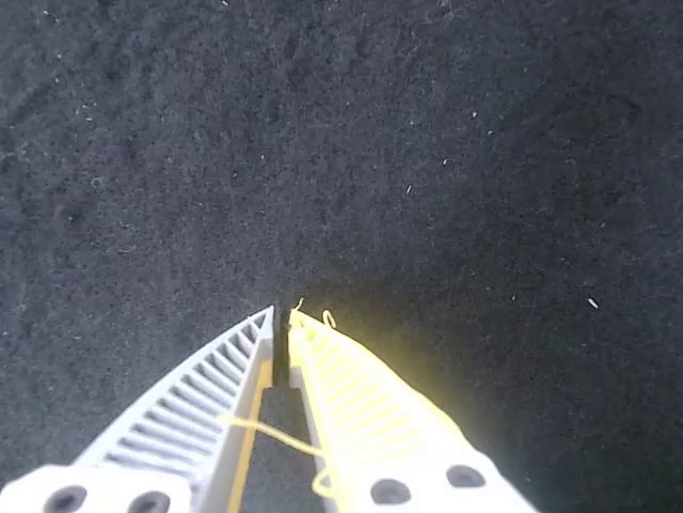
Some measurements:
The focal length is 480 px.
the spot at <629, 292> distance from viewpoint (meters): 0.134
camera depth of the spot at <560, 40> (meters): 0.142
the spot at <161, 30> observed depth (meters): 0.155
